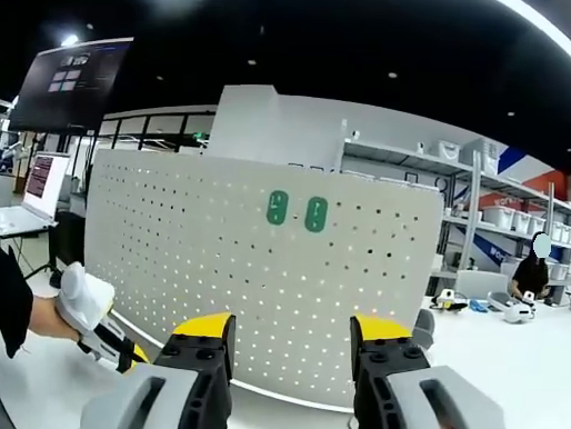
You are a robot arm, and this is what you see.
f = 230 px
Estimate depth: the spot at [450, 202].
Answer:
237 centimetres
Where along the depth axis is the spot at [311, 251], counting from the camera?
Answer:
30 centimetres
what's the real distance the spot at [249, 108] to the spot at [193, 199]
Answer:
286 centimetres
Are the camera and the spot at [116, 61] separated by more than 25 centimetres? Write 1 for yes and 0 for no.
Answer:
1
